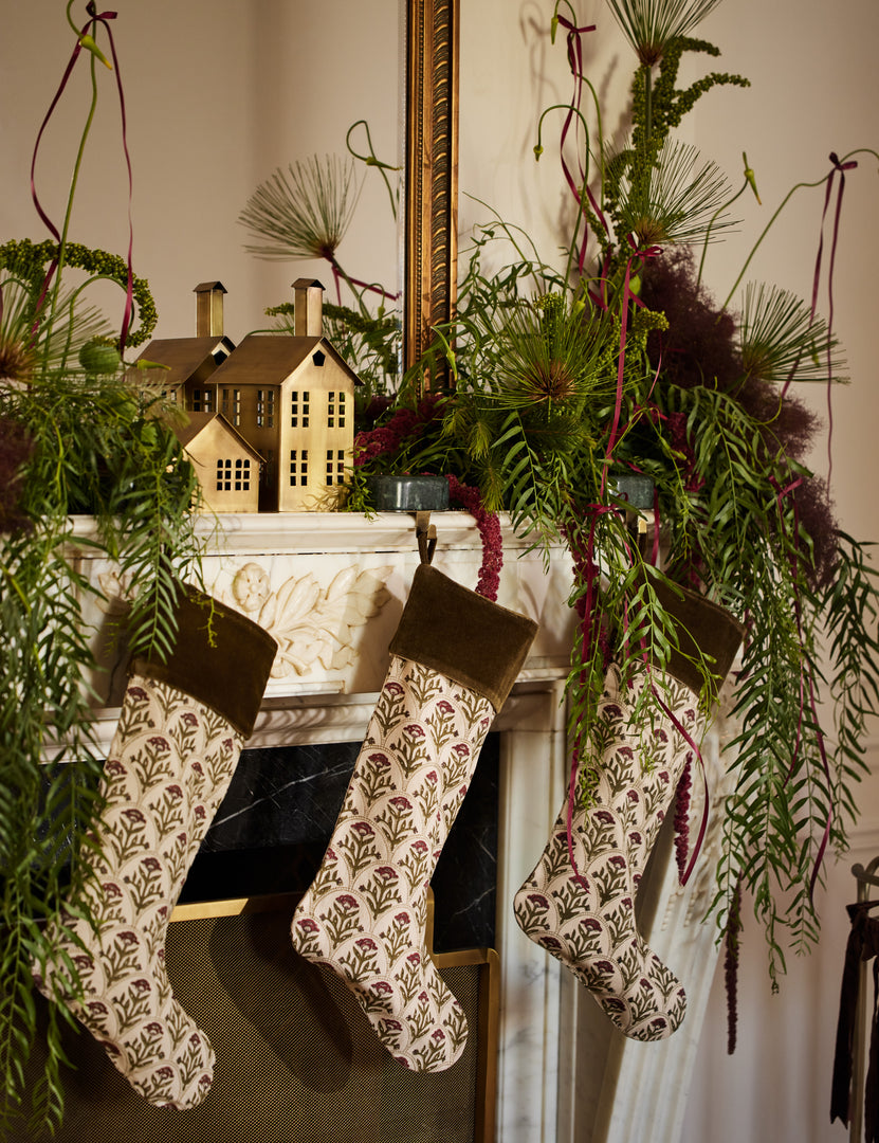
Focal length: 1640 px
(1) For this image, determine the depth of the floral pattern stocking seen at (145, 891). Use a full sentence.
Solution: From where the picture was taken, the floral pattern stocking seen at (145, 891) is about 150 cm away.
